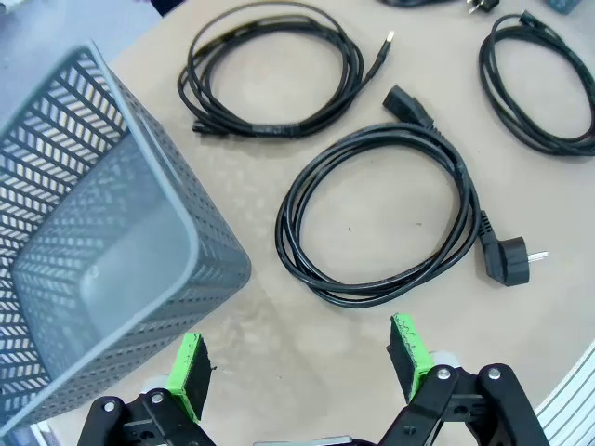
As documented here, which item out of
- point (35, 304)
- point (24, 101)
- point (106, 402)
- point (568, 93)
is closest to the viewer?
point (106, 402)

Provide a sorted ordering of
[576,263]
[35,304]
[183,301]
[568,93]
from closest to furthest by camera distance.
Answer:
1. [183,301]
2. [576,263]
3. [568,93]
4. [35,304]

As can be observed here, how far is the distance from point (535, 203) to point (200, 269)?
0.899 feet

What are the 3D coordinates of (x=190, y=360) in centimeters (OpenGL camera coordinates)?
(-3.8, -4.7, -10.9)

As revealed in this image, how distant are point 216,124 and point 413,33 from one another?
21.7 cm

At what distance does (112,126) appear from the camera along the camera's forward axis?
0.966ft

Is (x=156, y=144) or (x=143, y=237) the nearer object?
(x=156, y=144)

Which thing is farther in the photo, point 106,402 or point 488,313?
point 488,313

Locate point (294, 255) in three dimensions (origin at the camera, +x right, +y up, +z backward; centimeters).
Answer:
(-0.2, -2.2, -26.2)

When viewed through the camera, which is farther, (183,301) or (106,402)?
(183,301)

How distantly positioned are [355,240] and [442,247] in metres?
0.069

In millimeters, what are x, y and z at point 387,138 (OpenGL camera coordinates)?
(74, 73, -265)

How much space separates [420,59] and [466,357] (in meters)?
0.272

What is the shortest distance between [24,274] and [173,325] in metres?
0.265

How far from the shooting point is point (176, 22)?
33.9 cm

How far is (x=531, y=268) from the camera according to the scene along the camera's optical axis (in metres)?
0.237

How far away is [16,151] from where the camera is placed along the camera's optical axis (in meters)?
0.226

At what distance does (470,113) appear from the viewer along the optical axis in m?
0.266

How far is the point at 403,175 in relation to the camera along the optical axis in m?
0.268

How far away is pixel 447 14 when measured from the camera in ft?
0.937

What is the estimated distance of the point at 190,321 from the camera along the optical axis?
9.58 inches

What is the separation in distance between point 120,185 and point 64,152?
7.0cm

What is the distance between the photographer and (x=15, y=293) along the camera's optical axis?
0.307m
